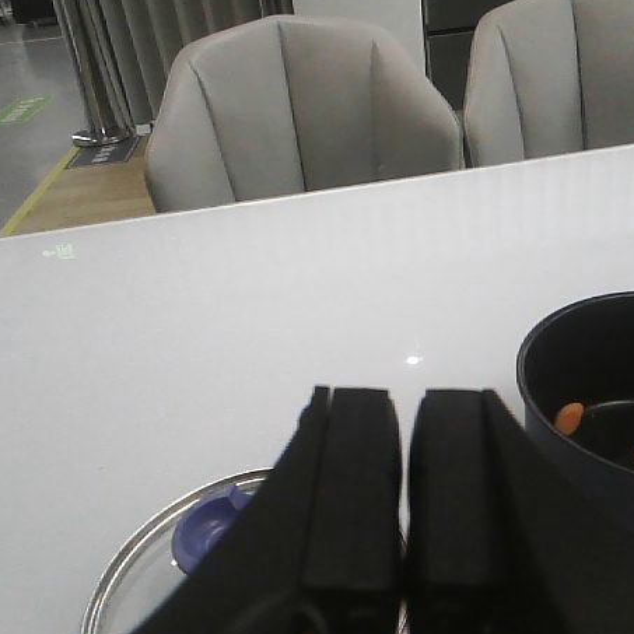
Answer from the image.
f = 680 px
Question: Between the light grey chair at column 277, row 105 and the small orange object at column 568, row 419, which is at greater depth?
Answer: The light grey chair

